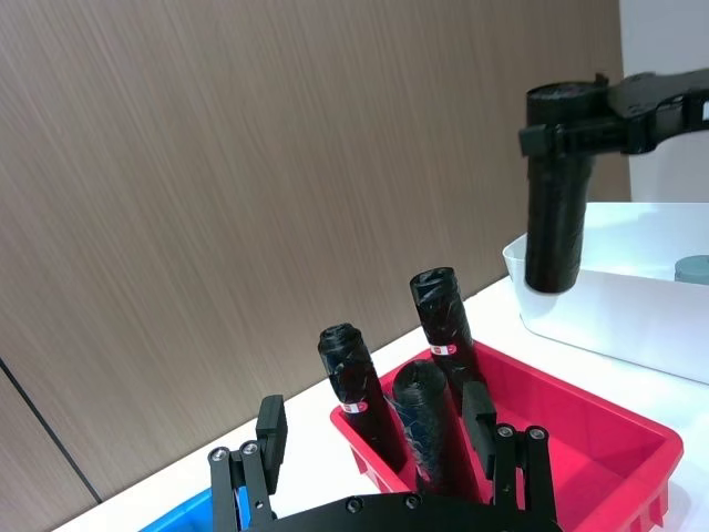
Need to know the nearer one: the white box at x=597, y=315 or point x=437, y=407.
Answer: point x=437, y=407
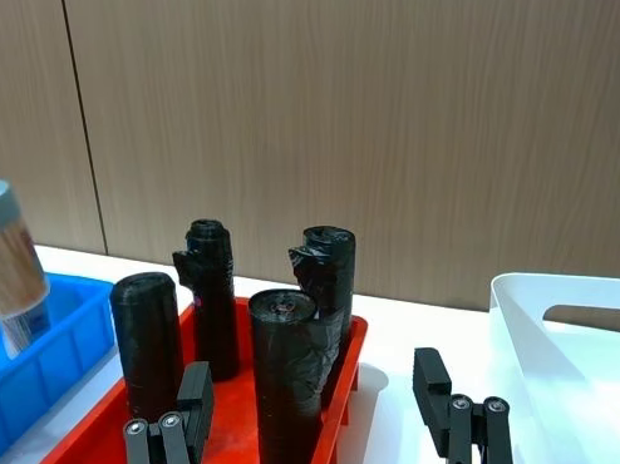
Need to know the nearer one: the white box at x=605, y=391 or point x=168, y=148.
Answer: the white box at x=605, y=391
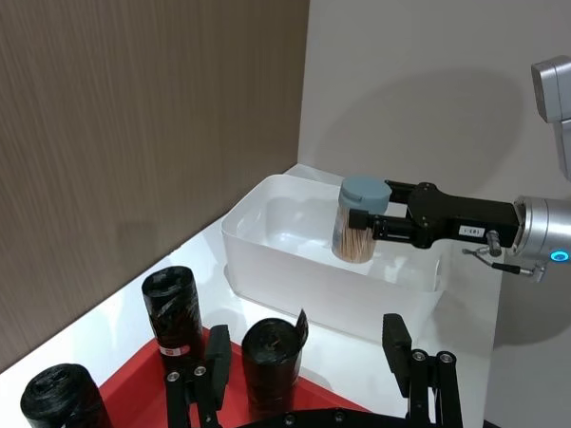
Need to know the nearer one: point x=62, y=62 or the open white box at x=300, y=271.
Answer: point x=62, y=62
